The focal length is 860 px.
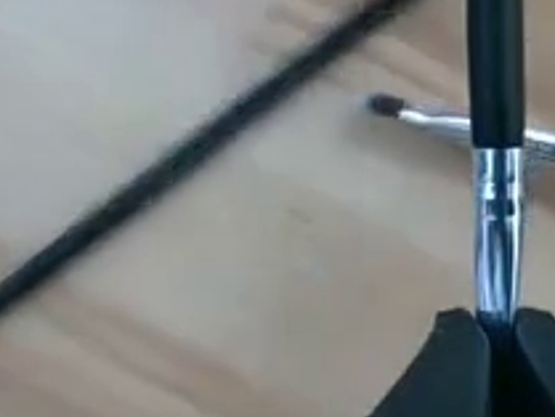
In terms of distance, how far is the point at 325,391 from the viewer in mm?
148

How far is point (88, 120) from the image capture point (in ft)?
0.518

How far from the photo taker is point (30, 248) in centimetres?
16.3

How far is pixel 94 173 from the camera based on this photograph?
158 mm

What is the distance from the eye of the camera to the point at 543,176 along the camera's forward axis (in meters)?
0.134

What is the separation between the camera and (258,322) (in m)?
0.151

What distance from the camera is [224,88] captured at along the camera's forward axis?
0.150 meters

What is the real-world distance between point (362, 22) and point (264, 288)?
4.8cm

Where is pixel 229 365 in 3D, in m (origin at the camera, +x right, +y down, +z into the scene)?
(-0.007, 0.027, 0.153)

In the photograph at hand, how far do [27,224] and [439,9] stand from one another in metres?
0.083

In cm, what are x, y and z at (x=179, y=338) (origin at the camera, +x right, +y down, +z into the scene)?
(-1.6, 2.3, 15.6)

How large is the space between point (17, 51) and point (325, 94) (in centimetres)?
5.7

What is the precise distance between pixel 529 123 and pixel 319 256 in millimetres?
41

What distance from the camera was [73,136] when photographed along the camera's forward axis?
0.159 meters

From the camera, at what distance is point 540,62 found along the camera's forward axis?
13.3cm

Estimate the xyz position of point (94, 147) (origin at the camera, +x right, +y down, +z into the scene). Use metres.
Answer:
(-0.031, -0.011, 0.158)

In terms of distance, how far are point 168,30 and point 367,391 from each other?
70 millimetres

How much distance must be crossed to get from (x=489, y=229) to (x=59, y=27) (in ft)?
0.304
